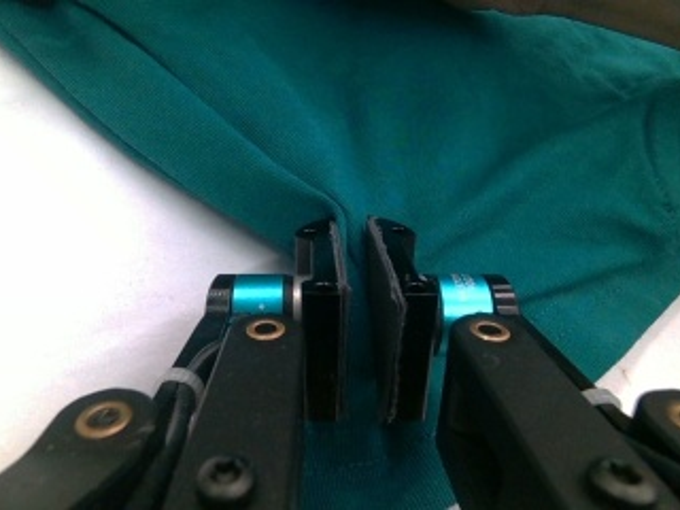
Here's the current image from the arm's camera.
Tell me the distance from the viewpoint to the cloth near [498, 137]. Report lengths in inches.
5.8
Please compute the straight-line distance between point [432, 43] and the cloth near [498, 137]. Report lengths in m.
0.047
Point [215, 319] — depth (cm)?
8.0
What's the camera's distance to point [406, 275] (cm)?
8.6
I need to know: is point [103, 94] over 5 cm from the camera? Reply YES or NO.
YES
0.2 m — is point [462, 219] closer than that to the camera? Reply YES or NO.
YES
